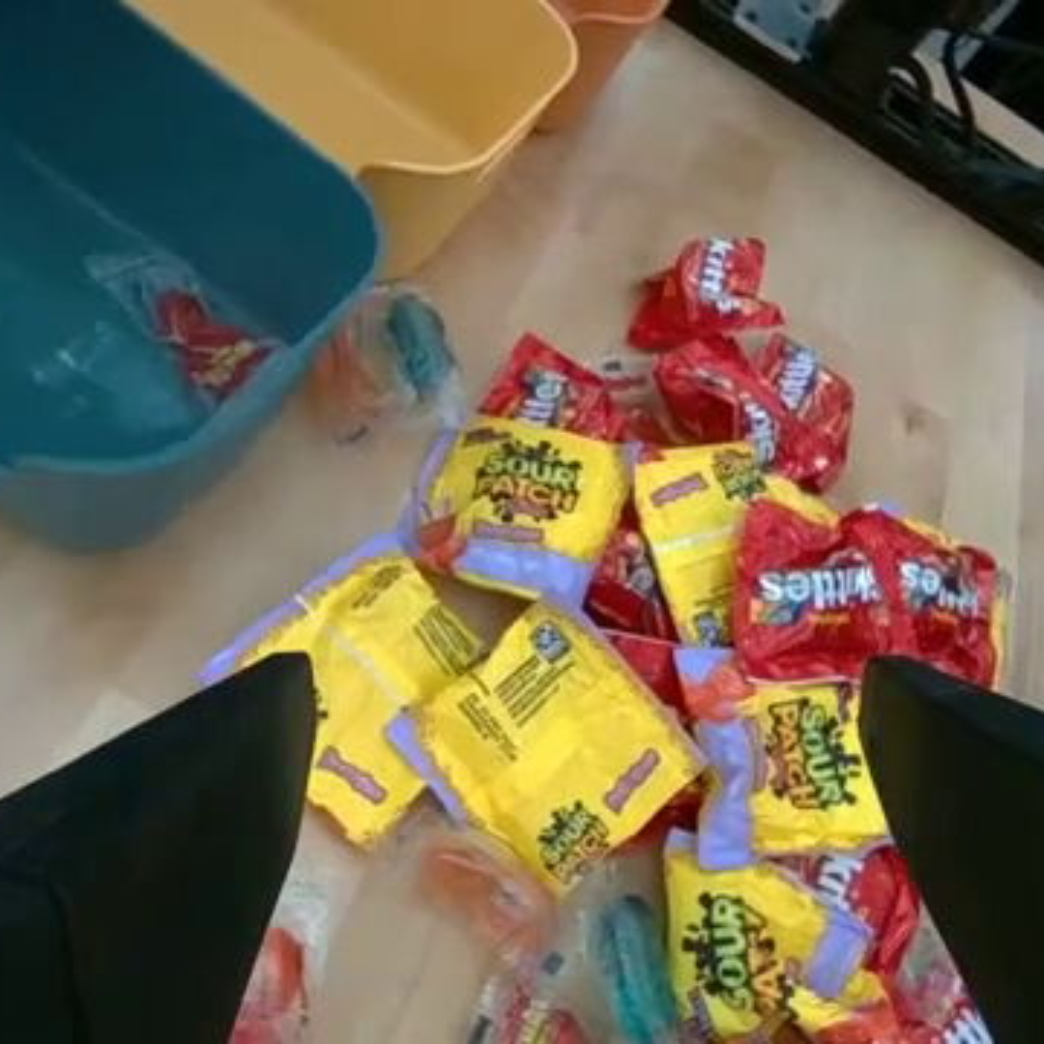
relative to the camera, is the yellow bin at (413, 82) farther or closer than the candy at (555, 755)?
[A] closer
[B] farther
[B]

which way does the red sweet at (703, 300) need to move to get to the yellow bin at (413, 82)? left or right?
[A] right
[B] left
[B]

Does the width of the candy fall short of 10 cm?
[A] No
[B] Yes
[B]

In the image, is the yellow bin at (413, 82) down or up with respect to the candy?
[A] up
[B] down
[A]

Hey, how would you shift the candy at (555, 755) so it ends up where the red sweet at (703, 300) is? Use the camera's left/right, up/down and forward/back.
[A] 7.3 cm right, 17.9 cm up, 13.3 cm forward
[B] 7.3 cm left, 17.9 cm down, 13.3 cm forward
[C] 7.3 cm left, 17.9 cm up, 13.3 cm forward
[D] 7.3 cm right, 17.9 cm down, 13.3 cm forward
[A]

